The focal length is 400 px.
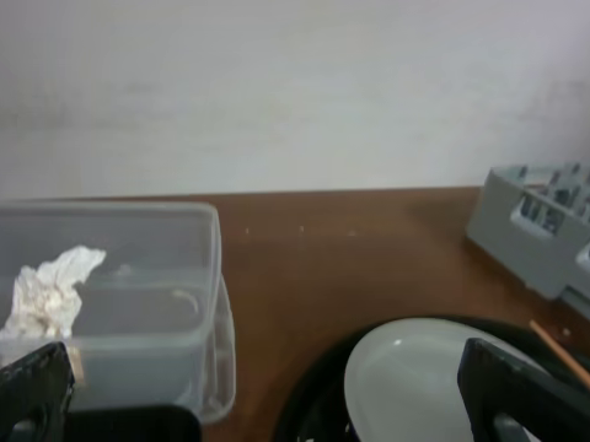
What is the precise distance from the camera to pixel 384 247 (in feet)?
1.84

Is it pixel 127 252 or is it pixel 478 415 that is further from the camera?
pixel 127 252

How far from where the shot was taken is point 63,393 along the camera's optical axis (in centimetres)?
8.9

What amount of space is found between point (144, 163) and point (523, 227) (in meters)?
0.53

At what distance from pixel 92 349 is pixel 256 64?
0.46m

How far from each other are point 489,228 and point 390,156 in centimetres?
20.7

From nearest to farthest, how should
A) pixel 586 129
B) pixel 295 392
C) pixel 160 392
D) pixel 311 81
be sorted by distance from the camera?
pixel 160 392 → pixel 295 392 → pixel 311 81 → pixel 586 129

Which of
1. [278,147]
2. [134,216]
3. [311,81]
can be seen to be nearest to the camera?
[134,216]

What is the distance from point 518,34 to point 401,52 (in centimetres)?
19.6

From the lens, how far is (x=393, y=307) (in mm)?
451

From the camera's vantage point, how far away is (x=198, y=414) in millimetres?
299

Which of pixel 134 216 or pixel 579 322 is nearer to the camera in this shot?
pixel 134 216

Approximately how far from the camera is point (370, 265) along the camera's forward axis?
0.52 m

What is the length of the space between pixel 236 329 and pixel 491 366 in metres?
0.34

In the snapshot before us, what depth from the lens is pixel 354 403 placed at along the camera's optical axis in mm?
318

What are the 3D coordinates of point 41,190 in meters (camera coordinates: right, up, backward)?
(-0.388, 0.046, -0.582)

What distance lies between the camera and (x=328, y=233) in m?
0.58

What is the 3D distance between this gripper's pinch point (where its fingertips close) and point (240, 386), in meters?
0.27

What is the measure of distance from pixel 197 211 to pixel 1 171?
379mm

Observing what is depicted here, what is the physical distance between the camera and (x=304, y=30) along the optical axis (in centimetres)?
56.4

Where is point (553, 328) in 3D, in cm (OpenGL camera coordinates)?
(27.8, -11.6, -44.6)

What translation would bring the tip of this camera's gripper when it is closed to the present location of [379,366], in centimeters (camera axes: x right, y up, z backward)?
(8.2, -9.6, -26.6)

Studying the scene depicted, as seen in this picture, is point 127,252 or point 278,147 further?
point 278,147

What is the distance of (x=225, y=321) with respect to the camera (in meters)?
0.40

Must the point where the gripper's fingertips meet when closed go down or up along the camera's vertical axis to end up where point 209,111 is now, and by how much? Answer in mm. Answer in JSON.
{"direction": "up", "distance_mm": 198}

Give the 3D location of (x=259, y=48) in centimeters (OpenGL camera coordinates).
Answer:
(-5.0, 24.4, -56.2)

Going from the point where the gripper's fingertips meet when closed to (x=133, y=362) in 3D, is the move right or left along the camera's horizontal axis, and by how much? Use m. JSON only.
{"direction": "left", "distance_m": 0.095}
